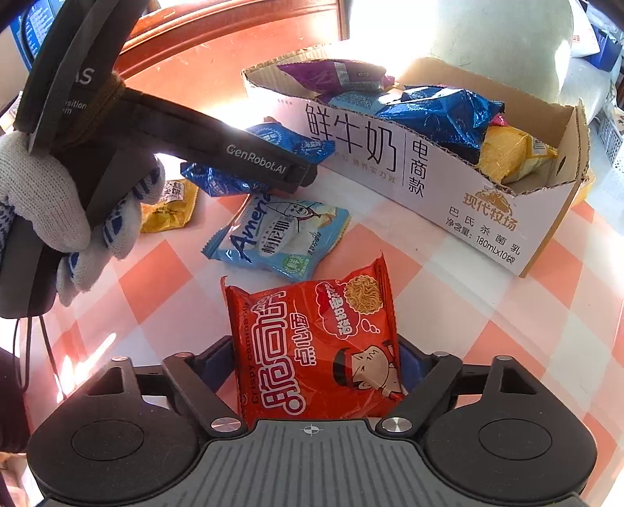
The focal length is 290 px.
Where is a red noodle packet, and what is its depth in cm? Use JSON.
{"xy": [312, 351], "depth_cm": 12.7}
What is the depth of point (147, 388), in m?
0.078
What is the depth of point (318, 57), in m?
0.272
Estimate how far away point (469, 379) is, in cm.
8.0
